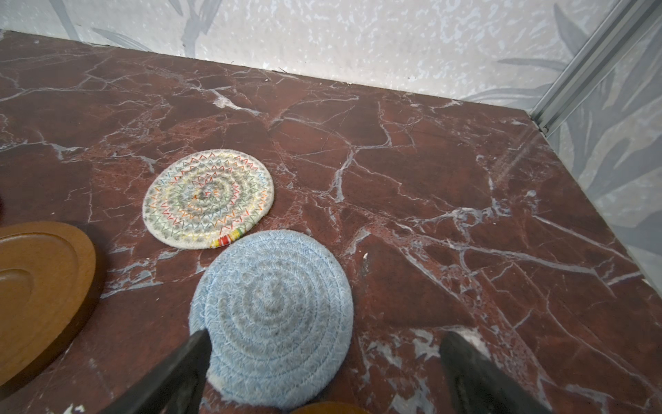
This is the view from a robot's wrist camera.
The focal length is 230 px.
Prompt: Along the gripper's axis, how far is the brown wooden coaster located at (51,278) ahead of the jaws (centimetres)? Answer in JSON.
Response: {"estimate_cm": 5.3}

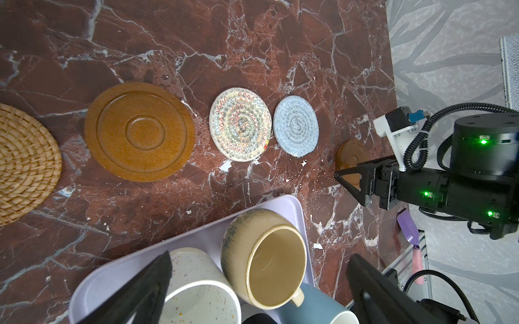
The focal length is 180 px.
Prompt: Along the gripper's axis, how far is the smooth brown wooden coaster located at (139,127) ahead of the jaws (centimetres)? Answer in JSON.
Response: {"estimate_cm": 14.5}

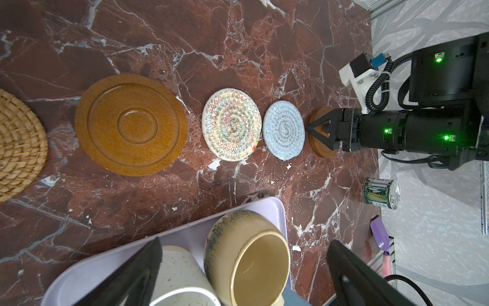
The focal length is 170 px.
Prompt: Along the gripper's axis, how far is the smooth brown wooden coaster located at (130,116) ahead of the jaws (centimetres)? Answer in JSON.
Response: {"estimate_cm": 13.2}

